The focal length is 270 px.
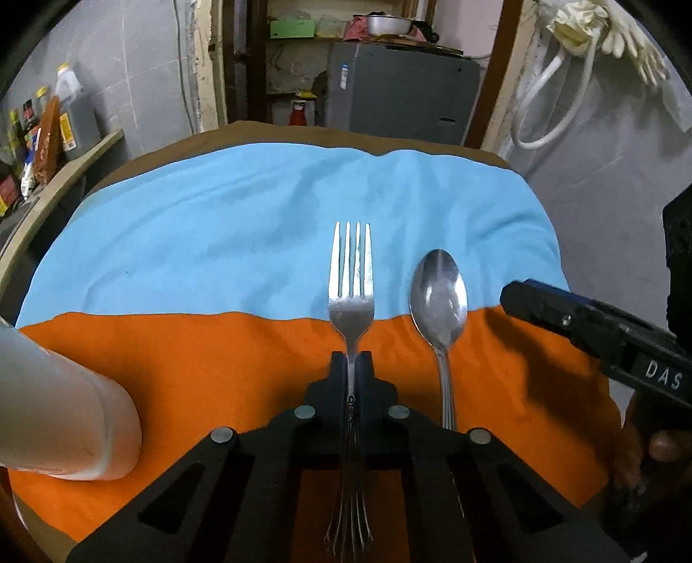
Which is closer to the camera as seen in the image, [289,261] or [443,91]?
[289,261]

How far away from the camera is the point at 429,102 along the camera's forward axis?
2.475ft

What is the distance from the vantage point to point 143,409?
9.1 cm

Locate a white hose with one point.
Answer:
(580,92)

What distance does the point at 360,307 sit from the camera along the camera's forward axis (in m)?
0.14

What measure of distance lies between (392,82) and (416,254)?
0.86 meters

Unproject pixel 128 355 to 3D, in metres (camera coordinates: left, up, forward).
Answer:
(0.116, -0.033, 0.102)

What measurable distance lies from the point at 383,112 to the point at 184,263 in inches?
35.81

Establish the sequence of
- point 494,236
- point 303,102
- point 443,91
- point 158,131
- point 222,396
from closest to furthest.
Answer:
1. point 222,396
2. point 494,236
3. point 158,131
4. point 443,91
5. point 303,102

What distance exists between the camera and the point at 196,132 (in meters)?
0.44

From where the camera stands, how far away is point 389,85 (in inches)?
27.01

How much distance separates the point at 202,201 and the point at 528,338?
237 mm

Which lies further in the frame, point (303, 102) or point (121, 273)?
point (303, 102)

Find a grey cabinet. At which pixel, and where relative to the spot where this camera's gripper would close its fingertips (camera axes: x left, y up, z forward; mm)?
(402,91), offset (-190, 724, 578)

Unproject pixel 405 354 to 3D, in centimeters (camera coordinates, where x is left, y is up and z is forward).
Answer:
(-2.9, -3.1, 12.9)

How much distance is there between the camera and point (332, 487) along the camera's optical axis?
0.09 meters

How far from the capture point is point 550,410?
11.2 centimetres

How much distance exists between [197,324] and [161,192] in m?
0.12

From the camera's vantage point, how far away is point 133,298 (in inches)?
4.69
